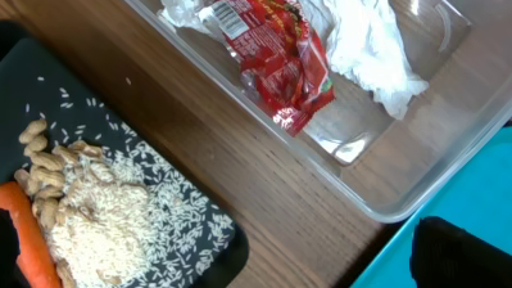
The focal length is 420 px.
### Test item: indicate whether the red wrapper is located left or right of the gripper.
right

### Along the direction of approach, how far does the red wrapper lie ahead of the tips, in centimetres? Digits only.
22.4

